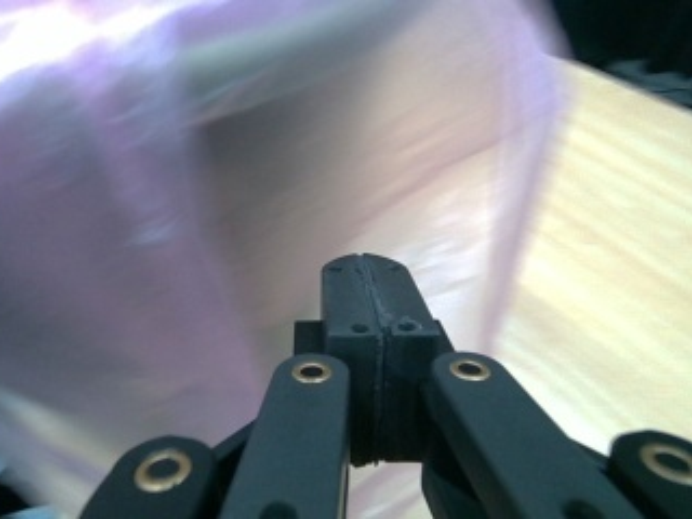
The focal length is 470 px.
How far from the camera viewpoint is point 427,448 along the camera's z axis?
0.073 m

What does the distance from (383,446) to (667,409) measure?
245 mm

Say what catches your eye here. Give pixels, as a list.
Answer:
- bag (83, 217)

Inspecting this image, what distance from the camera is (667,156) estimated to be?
41.7 cm

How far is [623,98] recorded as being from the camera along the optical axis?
48.6 cm

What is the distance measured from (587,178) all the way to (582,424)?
0.221 m

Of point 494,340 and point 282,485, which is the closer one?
point 282,485

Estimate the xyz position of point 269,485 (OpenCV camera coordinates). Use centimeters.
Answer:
(-0.8, 2.4, 4.9)

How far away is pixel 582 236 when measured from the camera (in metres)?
0.343

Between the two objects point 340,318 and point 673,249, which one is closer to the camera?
point 340,318

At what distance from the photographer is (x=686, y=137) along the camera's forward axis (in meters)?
0.440

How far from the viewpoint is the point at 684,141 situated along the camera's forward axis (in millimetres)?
437

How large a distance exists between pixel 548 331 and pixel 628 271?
0.279ft

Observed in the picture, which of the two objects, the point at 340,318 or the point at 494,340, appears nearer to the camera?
the point at 340,318

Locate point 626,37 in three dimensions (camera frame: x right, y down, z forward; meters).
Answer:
(1.090, -0.866, 1.882)

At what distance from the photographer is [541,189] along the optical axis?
0.377m

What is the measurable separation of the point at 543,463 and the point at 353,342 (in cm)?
3.3

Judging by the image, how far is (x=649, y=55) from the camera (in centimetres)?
194.8
